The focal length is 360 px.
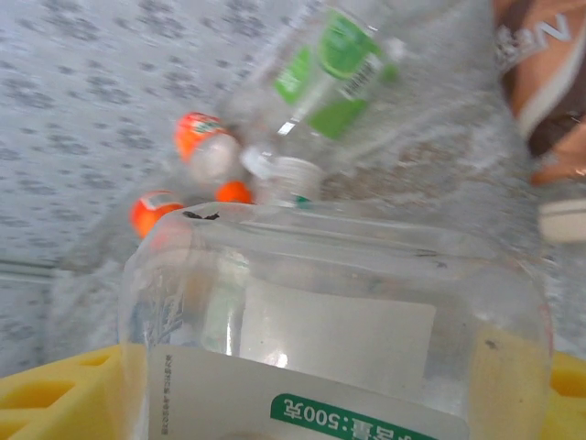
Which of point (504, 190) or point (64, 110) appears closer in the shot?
point (504, 190)

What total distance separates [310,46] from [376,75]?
5.4cm

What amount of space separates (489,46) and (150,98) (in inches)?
15.02

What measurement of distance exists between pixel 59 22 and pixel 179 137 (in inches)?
6.26

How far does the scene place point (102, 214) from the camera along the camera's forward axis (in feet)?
2.10

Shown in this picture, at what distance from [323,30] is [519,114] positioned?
0.500 feet

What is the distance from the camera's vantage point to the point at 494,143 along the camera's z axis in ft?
0.73

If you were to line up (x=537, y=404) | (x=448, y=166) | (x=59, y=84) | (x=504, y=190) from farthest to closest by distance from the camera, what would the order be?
(x=59, y=84) > (x=448, y=166) > (x=504, y=190) > (x=537, y=404)

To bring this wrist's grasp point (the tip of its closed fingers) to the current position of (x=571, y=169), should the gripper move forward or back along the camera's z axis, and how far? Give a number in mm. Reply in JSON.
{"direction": "forward", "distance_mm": 69}

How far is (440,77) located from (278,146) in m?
0.13

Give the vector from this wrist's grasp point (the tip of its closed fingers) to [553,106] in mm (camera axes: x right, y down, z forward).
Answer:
(120, -88, 72)

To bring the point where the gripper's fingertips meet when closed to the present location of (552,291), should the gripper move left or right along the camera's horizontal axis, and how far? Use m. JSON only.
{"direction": "right", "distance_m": 0.134}

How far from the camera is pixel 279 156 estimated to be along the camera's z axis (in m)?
0.29

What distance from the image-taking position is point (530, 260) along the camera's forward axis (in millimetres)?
195

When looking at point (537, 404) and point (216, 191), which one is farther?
point (216, 191)

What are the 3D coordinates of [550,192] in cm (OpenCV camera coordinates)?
(13.8, -1.5, 19.1)

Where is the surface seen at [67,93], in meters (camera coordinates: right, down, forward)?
(-0.269, -0.151, 0.420)

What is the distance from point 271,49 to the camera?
0.41m

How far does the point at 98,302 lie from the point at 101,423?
0.55m

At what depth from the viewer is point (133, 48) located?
391 millimetres

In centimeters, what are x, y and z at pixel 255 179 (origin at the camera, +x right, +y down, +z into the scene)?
(-3.9, -4.1, 36.0)

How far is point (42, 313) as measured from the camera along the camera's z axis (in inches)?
28.03

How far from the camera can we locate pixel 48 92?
16.29 inches

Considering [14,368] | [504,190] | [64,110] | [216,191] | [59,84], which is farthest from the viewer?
[14,368]

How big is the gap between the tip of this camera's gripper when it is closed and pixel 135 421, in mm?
40

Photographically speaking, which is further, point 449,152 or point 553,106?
point 449,152

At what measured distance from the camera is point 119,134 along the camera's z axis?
49.1cm
